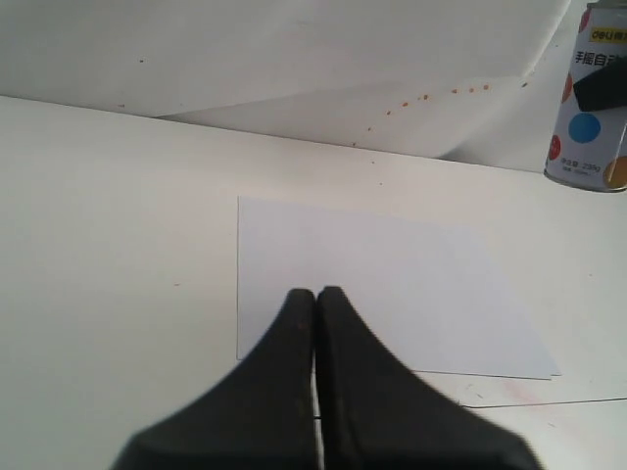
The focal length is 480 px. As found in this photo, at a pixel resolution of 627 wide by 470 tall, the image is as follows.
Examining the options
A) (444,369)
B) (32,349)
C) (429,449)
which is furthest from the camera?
(444,369)

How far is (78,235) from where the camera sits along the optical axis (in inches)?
17.36

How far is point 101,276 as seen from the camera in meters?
0.41

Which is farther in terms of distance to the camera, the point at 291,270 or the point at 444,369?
the point at 291,270

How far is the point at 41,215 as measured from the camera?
1.464 ft

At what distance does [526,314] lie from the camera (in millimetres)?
532

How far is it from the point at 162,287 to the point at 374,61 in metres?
0.39

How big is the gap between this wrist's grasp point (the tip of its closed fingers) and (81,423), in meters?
0.27

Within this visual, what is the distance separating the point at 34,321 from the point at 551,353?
1.552ft

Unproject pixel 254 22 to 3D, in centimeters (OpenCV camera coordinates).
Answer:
(-6.7, -22.0, 55.9)

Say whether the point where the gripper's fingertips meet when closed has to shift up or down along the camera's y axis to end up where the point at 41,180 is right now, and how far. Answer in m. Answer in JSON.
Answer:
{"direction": "up", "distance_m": 0.064}

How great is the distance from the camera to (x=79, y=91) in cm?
58.6

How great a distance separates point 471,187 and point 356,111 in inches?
8.27

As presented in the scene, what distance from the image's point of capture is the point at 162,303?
1.343 feet

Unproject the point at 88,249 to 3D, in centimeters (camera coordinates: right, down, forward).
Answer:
(-19.9, 3.2, 43.1)

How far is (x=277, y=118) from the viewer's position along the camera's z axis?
2.160ft

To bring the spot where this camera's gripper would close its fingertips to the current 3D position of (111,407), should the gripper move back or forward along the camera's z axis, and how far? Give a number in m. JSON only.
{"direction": "forward", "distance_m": 0.214}

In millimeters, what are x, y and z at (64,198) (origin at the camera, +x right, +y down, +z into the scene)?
(-240, -14, 471)

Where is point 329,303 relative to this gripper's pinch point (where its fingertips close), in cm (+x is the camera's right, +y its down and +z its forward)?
(0.2, -1.2, -1.4)

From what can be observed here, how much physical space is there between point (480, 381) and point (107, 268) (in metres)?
0.35

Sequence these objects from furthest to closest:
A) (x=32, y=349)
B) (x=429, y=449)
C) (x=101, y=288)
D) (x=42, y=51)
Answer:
(x=42, y=51) → (x=101, y=288) → (x=32, y=349) → (x=429, y=449)

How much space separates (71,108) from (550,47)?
0.62m

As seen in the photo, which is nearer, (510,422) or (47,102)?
(510,422)

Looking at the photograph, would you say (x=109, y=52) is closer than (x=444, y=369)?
No

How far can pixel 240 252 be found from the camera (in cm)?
48.1

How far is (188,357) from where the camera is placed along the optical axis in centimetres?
37.8

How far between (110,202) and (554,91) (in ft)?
2.03
